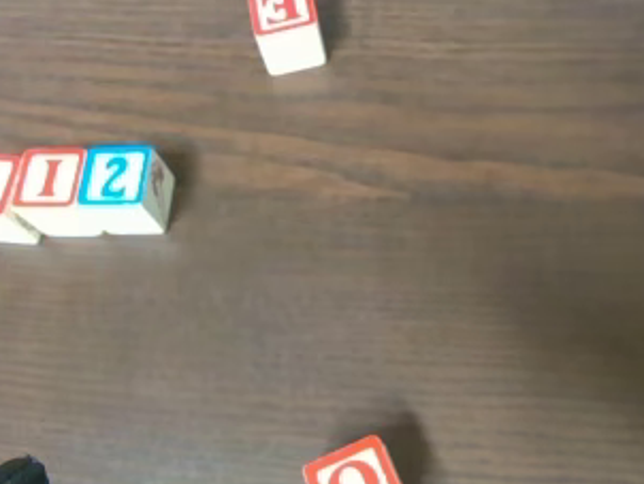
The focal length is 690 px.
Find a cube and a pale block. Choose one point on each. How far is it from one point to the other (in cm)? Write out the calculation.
Cube: pixel (284, 15), depth ≈ 32.4 cm
Pale block: pixel (47, 205), depth ≈ 29.6 cm
Offset in the image plane ≈ 13.4 cm
Depth offset = 32.4 − 29.6 = 2.8 cm
Distance = √(offset in the image plane² + depth offset²) = √(13.4² + 2.8²) = 13.7 cm
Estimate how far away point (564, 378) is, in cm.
27.9
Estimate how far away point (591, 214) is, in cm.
30.5
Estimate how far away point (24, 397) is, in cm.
29.6
